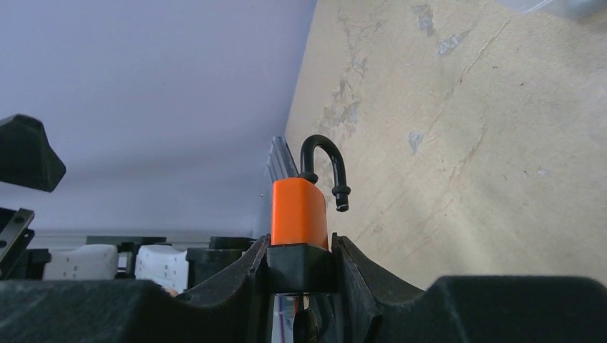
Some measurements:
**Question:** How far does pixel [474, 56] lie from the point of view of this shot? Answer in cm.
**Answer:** 19 cm

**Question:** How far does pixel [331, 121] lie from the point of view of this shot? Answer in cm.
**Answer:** 39 cm

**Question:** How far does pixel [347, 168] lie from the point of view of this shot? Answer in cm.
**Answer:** 34 cm

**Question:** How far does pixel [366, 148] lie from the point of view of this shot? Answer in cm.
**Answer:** 31 cm

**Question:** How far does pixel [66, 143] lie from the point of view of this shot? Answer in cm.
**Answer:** 53 cm

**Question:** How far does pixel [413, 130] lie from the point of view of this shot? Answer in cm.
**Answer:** 24 cm

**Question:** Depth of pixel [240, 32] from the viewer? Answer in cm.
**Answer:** 50 cm

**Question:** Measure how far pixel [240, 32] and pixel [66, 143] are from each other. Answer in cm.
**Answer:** 36 cm

